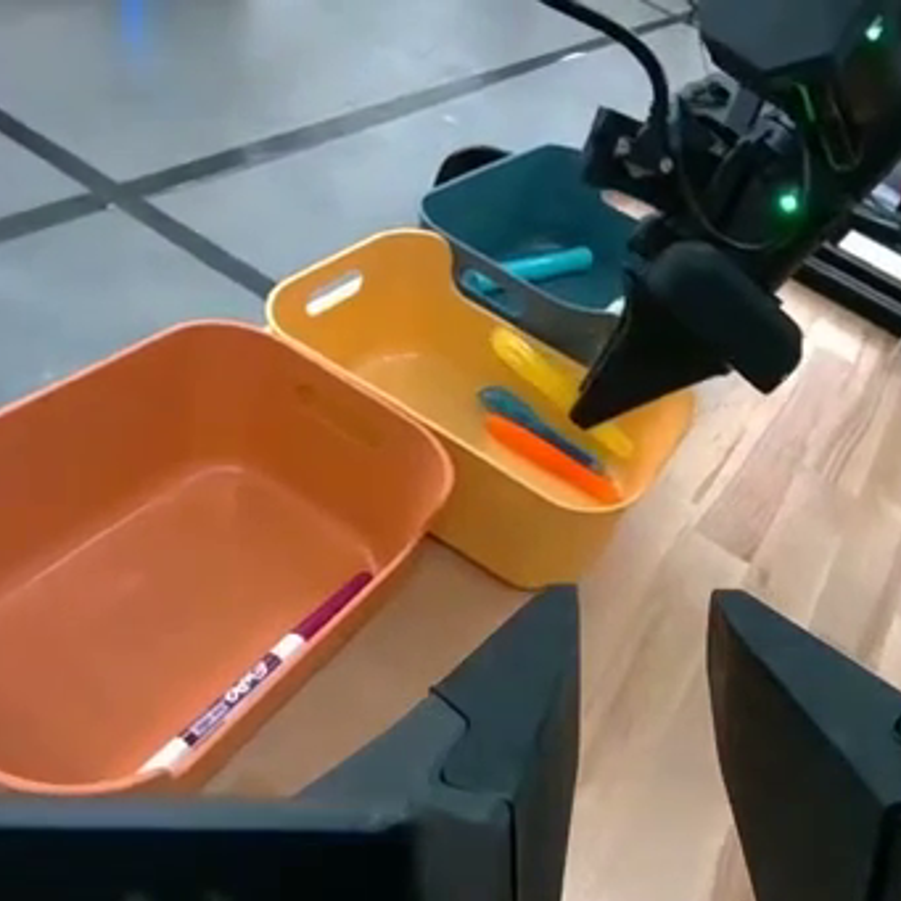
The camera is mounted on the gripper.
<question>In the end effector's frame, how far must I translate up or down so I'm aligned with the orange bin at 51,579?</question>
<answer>It's 102 millimetres down.</answer>
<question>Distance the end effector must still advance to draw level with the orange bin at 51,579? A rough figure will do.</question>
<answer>219 millimetres ahead.</answer>
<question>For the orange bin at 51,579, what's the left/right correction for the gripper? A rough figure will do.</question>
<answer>Just about 230 millimetres left.</answer>
